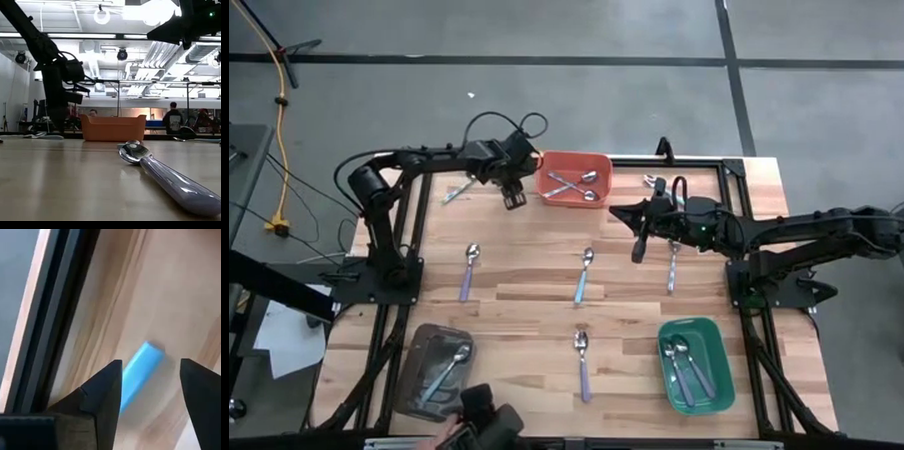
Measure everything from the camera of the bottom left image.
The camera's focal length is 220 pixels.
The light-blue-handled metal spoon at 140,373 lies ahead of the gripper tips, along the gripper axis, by 13 mm.
